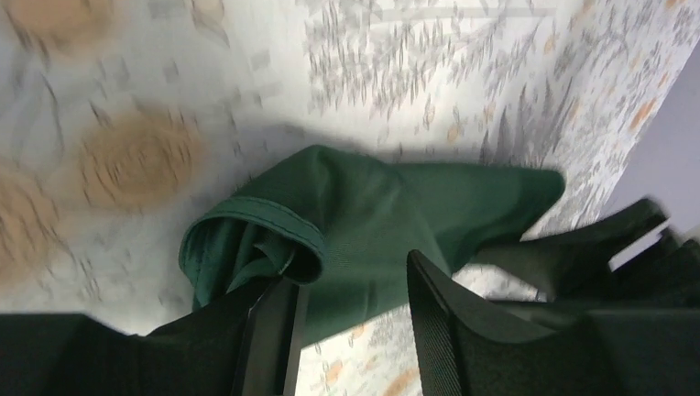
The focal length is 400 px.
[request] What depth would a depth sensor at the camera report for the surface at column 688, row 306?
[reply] 19.7cm.
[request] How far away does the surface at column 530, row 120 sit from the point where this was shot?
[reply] 26.1cm.
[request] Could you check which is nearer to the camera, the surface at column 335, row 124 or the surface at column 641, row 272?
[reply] The surface at column 335, row 124.
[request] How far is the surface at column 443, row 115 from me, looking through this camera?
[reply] 18.8cm.
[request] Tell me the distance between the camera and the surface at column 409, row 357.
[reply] 32.3cm.
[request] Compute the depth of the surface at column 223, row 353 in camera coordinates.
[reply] 6.2cm.
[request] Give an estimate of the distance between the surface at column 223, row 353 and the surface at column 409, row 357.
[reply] 29.1cm.
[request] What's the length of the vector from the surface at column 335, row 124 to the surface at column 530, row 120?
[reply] 17.5cm.
